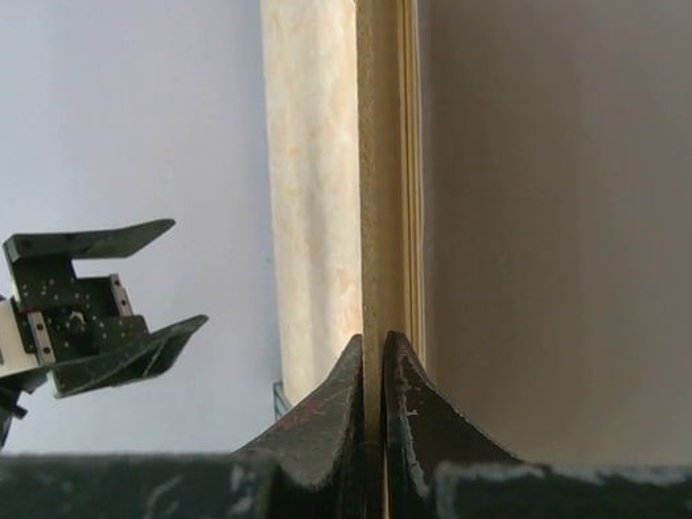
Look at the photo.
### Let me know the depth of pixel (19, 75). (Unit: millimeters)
808 mm.

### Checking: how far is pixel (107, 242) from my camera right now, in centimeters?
50.8 cm.

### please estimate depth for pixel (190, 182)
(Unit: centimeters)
89.8 cm.

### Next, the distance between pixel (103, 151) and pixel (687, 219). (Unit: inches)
32.3 in.

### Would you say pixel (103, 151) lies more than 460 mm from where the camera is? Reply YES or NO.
YES.

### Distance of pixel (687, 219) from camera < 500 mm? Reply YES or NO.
YES.

